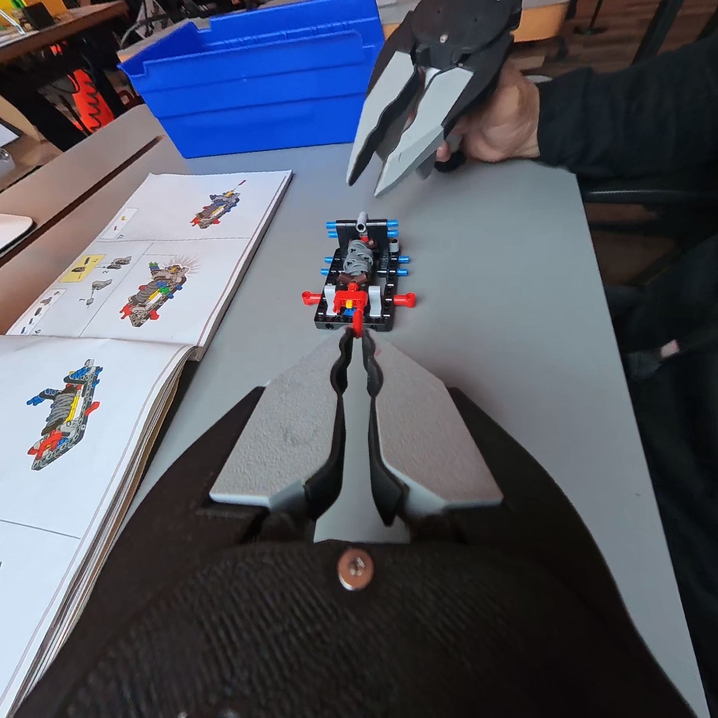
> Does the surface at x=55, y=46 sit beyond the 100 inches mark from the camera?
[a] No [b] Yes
[a]
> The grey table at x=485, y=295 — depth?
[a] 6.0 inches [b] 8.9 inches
[b]
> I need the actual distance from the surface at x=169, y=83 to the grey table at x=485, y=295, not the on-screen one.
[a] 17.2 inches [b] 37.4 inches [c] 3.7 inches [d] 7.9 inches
[a]
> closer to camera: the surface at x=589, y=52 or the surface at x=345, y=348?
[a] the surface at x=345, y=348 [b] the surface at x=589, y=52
[a]
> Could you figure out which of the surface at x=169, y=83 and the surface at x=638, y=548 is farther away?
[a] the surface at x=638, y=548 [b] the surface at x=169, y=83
[b]
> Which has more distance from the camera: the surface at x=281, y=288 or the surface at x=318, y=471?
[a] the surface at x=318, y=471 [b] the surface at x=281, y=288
[b]
